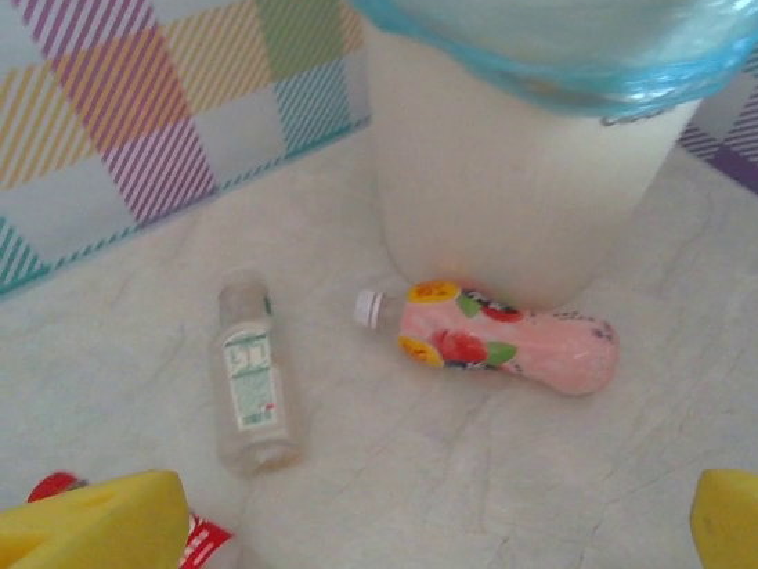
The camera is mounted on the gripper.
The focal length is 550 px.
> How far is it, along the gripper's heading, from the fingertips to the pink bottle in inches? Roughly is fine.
~11in
